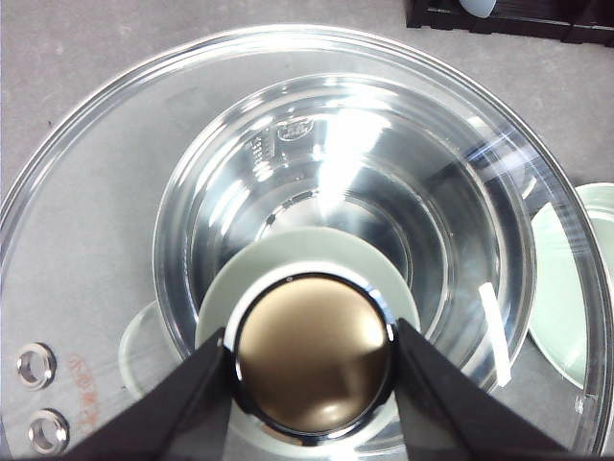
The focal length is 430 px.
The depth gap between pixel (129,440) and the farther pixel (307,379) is 1.4 in.
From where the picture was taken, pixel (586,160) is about 18.1 in away.
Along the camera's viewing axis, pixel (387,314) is 4.4 in out.
